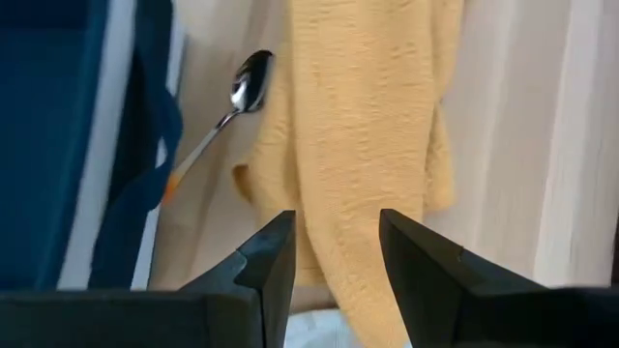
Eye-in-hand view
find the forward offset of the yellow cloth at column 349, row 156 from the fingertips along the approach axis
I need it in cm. 9.8 cm
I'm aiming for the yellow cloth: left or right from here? Right
